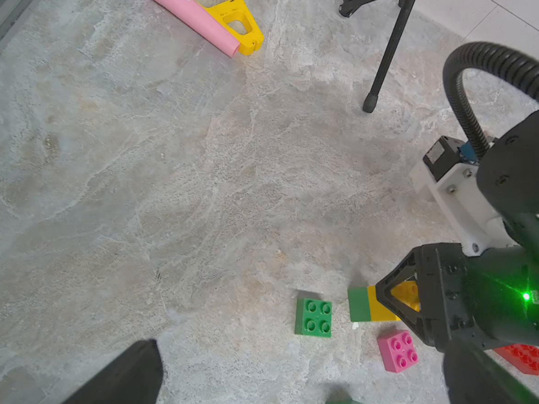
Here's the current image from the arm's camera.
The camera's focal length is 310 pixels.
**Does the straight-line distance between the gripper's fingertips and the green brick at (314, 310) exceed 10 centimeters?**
Yes.

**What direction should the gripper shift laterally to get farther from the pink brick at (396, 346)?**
left

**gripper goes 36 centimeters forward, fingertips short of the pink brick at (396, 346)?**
No.

